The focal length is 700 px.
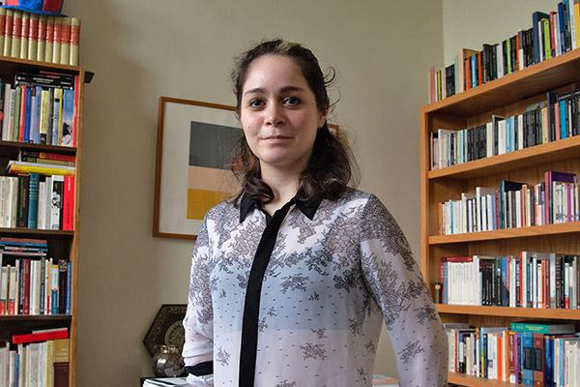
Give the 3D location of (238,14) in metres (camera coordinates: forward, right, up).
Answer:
(3.49, -0.26, 0.89)

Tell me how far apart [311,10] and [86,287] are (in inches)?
71.8

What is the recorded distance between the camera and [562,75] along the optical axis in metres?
2.88

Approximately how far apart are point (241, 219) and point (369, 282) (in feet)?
0.89

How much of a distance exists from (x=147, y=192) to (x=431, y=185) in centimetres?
141

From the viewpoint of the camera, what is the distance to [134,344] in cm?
306

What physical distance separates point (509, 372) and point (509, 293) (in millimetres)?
334

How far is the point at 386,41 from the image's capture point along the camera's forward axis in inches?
153

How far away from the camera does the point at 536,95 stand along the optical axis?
10.4 ft

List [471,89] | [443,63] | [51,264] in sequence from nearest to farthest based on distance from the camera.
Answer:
[51,264]
[471,89]
[443,63]

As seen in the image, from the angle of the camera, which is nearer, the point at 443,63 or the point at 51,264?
the point at 51,264

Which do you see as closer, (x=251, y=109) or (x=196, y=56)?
(x=251, y=109)

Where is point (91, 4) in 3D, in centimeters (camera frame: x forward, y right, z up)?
(314, -89, 85)

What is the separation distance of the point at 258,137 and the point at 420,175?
103 inches

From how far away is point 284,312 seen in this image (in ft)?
3.60

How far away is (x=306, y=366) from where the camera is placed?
3.55 ft

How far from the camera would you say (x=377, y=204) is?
1152 millimetres

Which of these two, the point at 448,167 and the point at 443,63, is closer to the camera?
the point at 448,167

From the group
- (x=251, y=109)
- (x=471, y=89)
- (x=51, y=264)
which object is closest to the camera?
(x=251, y=109)

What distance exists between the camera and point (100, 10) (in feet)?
10.4

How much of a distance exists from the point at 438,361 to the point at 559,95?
2.15m

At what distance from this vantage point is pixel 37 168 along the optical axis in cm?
273

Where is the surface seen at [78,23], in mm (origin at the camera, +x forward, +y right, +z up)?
(2883, -870, 699)
